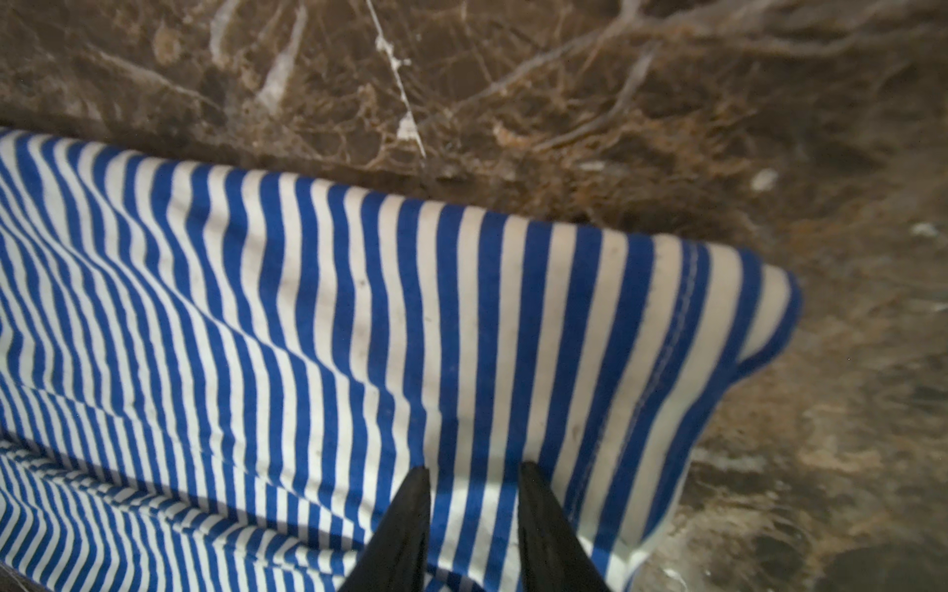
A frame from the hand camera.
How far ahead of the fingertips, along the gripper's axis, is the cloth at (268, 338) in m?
about 0.019 m
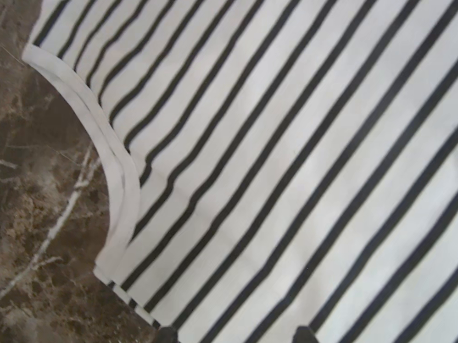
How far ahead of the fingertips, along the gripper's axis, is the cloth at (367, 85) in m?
about 0.107 m
